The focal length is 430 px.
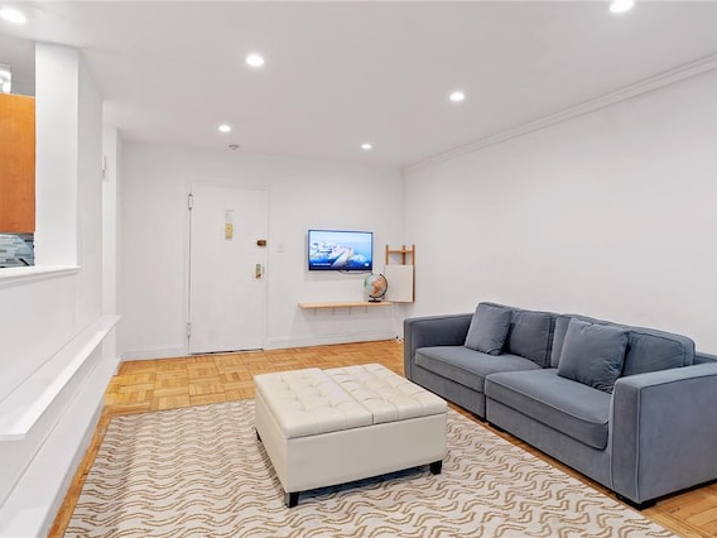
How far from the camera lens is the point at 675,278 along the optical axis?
9.55 ft

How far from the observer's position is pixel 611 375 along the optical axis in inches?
106

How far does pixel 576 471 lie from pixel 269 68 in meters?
3.23

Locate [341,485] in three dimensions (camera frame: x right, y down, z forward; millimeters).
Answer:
(-92, 1191, 2390)

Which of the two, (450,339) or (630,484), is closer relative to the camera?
(630,484)

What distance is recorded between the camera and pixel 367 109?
3784 millimetres

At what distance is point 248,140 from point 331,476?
3852mm

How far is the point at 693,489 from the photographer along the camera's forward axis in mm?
2309

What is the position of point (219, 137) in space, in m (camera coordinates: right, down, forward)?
(-1.52, -1.44, 4.78)

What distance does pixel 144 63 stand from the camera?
2961 mm

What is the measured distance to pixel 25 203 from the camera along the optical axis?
2732mm

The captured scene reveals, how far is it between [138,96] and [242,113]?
0.83 meters

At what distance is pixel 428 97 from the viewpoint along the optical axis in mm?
3487

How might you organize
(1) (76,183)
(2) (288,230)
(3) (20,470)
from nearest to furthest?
1. (3) (20,470)
2. (1) (76,183)
3. (2) (288,230)

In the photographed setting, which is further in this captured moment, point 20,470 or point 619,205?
point 619,205

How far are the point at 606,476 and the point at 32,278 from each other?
2906mm

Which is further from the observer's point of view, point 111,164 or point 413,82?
point 111,164

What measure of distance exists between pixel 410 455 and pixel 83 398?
202 centimetres

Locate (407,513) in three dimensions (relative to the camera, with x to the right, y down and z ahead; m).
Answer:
(0.24, 1.19, 2.11)

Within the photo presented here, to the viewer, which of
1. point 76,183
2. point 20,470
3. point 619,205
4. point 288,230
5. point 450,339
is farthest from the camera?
point 288,230

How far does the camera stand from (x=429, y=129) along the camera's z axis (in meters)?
4.38

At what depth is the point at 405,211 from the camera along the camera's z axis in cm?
638

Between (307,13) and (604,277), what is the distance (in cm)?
287
